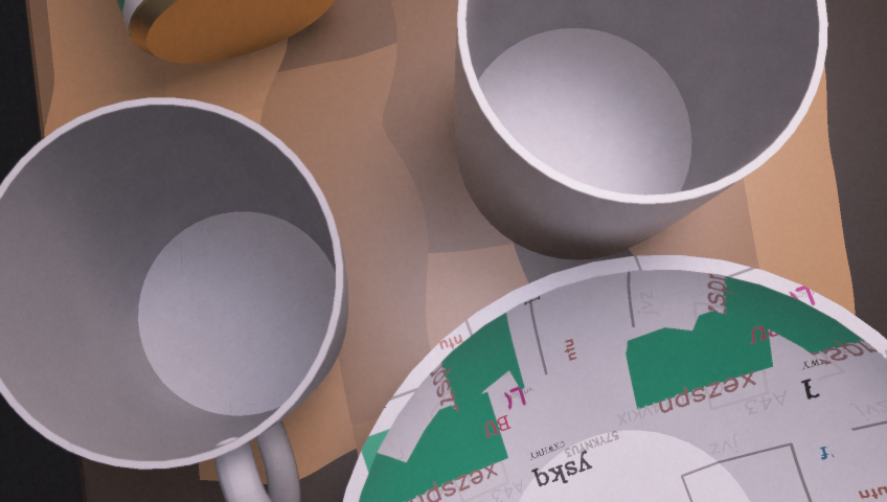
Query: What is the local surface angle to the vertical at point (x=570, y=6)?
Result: 2 degrees.
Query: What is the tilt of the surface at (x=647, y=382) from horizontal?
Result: 42 degrees.
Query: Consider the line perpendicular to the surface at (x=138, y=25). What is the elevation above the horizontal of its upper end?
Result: 19 degrees.
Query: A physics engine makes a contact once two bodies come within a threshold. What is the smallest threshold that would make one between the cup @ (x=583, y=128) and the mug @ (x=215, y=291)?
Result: 4.3 cm.
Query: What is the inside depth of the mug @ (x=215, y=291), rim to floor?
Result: 10.9 cm.
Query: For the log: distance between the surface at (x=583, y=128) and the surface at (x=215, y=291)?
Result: 14.2 cm.
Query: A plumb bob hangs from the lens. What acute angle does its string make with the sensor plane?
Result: 82 degrees.
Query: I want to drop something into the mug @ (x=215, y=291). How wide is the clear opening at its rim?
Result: 8.7 cm.
